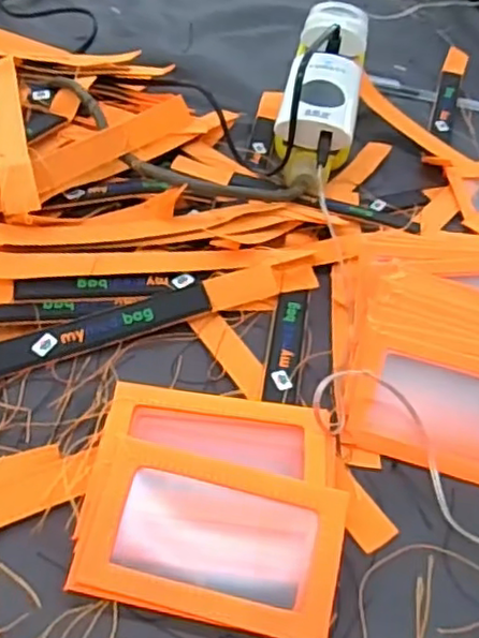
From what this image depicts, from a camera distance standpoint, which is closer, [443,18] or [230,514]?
[230,514]

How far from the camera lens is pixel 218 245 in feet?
1.39

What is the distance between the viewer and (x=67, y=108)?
0.49 m

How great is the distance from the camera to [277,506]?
0.993ft

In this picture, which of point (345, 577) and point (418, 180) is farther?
point (418, 180)

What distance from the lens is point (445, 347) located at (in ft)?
1.19

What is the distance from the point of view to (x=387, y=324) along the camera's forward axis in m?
0.36

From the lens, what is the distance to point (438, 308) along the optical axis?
14.70 inches

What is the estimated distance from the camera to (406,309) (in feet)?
1.22

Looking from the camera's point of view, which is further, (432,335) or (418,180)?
(418,180)

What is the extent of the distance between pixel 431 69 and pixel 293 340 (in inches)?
15.20

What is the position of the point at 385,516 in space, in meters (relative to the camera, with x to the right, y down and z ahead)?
(0.069, 0.093, 0.321)

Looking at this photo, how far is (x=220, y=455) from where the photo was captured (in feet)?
1.06

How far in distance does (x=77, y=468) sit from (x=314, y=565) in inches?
4.54

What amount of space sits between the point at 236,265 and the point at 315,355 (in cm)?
7.4

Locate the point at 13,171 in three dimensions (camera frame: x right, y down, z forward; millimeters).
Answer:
(-133, -87, 392)

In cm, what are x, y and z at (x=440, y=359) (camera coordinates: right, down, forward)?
(10.7, 2.1, 36.0)

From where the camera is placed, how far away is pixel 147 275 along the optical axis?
397 millimetres

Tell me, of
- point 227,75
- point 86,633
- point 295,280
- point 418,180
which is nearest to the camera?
point 86,633

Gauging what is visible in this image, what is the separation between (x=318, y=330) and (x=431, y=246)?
8.7cm

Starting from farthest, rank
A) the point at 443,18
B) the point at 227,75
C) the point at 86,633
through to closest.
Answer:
the point at 443,18 > the point at 227,75 > the point at 86,633

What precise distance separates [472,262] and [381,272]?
0.06 m

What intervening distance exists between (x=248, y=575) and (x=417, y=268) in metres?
0.20
